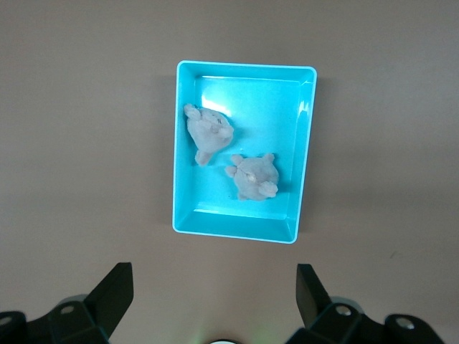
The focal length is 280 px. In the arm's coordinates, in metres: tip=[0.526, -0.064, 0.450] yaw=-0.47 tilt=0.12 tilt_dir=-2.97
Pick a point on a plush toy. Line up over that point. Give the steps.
Plush toy: at (211, 130)
Going straight down, the gripper lands at: (245, 175)
Offset right in the picture ≈ -0.061 m
Offset up in the picture ≈ 0.088 m
Picture right, in the arm's axes = (cos(yaw), sin(yaw)) = (cos(-0.47), sin(-0.47)) = (0.892, -0.453)
Picture up, in the arm's axes = (-sin(yaw), cos(yaw)) = (0.453, 0.892)
Move = offset right * picture right + offset up * picture up = -0.061 * (0.892, -0.453) + 0.088 * (0.453, 0.892) = (-0.015, 0.106) m
New position = tip + move = (0.526, -0.064) + (-0.015, 0.106) = (0.511, 0.042) m
Length of the move = sqrt((-0.015)^2 + 0.106^2) = 0.107 m
Lined up to begin with (within 0.02 m)? 0.107 >= 0.02, so no
